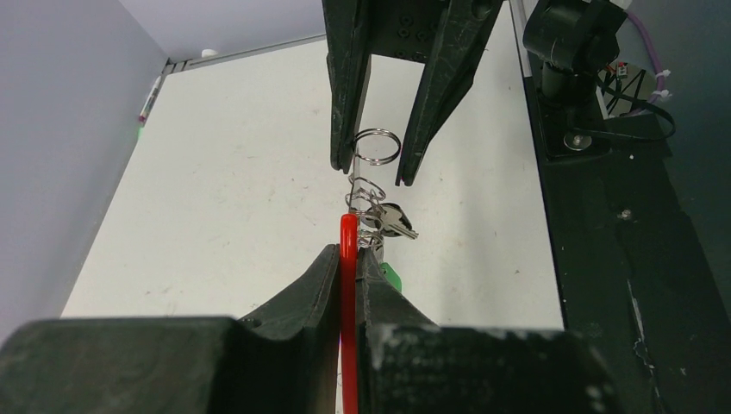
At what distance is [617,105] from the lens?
464 mm

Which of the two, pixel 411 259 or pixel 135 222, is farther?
pixel 135 222

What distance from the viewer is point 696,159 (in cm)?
40.5

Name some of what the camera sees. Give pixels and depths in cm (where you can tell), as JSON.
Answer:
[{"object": "green tag", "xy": [391, 276]}, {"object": "keys", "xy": [391, 219], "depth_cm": 23.1}, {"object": "keyring", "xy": [347, 233]}]

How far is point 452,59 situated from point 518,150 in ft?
1.181

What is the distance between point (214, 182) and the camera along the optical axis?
2.011 feet

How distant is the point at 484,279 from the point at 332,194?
235mm

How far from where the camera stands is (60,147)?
0.633 m

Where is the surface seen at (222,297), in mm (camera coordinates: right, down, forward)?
(-190, 116, 503)

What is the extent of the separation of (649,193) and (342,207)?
35.8cm

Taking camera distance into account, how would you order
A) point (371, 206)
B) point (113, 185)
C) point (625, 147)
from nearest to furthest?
point (371, 206) → point (625, 147) → point (113, 185)

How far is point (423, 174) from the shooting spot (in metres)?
0.500

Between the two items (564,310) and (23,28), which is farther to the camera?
(23,28)

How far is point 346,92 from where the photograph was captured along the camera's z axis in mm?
165

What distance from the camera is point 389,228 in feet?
0.755

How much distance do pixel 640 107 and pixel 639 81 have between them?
4.7 cm

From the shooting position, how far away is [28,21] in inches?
23.43

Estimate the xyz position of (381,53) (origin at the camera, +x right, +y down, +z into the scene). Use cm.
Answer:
(1.0, -8.8, 20.7)
